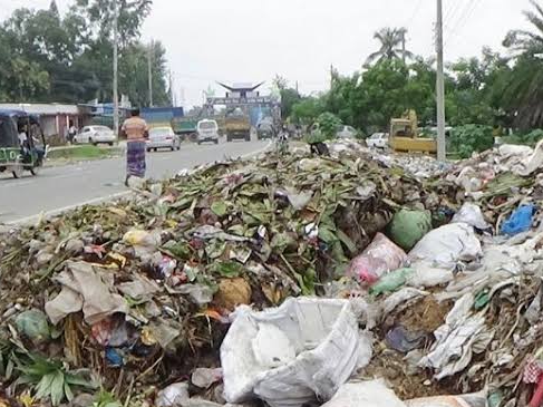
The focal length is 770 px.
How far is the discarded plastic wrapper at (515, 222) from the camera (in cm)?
751.2
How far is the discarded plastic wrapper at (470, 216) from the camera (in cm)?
734.4
